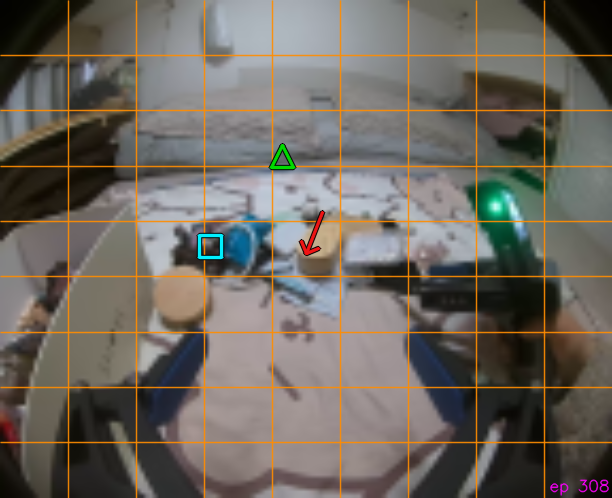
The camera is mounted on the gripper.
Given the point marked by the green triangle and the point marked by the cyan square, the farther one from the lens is the point marked by the green triangle.
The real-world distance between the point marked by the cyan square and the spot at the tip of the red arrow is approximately 13.1 cm.
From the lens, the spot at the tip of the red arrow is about 25.5 cm away.
